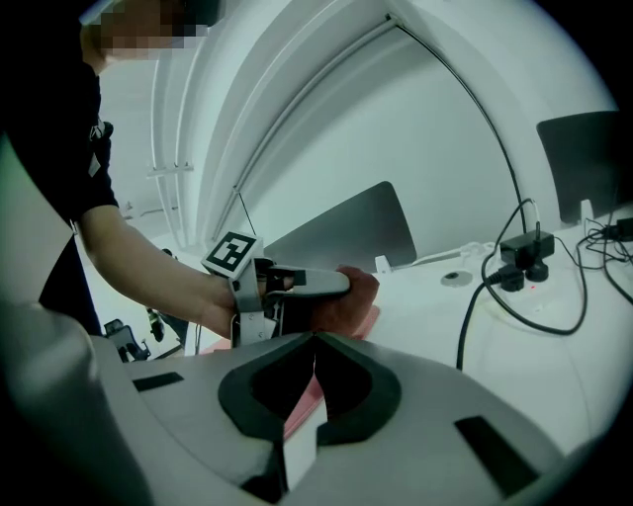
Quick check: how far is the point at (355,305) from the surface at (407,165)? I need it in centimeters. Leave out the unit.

61.3

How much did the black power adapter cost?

The photo can't show what it cost.

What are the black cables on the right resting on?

They are resting on the white table.

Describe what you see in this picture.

A wide-angle view past a grey and black gripper shows a person in a dark short-sleeved top holding a device with a black-and-white square marker over a white table, with black cables and a plug to the right.

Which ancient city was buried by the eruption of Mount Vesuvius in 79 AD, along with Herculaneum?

Pompeii

